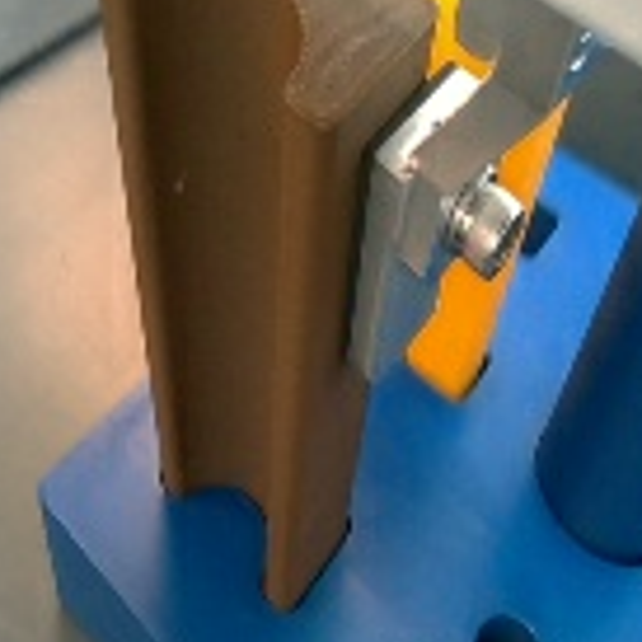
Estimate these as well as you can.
What's the depth to pixel <278, 480>? [millimeters] Roughly is fine. Reply in plain English.
=> About 155 millimeters from the camera.
I need to know if pixel <321, 405> is closer than 64 millimeters to the camera. (yes/no)
=> no
Find the distance between pixel <335, 419> and the camera. [millimeters] Roughly is fine. Reply in plain English.
=> About 154 millimeters.
Give the 3D distance separating pixel <321, 405> and pixel <142, 166>. [millimeters] Roughly is fine. Reply in plain English.
=> Best guess: 49 millimeters.
I'd like the distance from the camera to pixel <241, 152>. [millimeters] Roughly is fine. Reply in plain English.
=> 137 millimeters.
Estimate depth: pixel <269, 16>. [millimeters] Roughly is fine. Reply in plain English.
=> It's about 119 millimeters away.
Could you estimate how far pixel <142, 166> is from the camera? [millimeters] Roughly is fine. Reply in plain English.
=> It's about 138 millimeters away.
